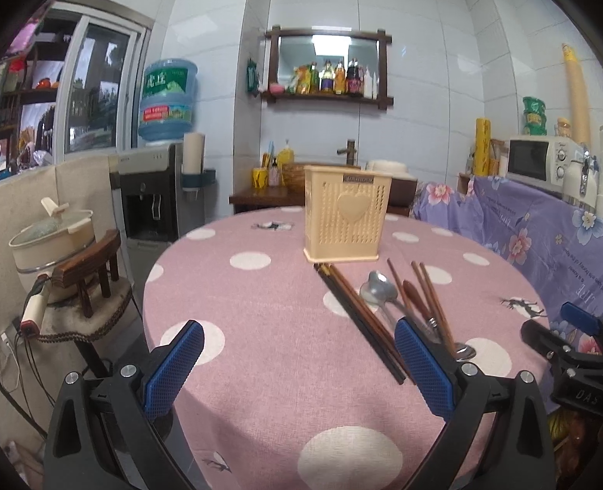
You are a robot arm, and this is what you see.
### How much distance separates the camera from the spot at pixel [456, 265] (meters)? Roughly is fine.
0.41 m.

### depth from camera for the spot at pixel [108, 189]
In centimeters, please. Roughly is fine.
78 cm.

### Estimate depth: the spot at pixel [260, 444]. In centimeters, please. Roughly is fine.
12 cm.

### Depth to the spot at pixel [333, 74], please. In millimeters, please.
1106 mm.

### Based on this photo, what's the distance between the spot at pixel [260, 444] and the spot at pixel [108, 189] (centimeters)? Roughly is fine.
114 cm.

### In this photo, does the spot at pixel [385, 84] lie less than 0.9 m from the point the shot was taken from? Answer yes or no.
No.

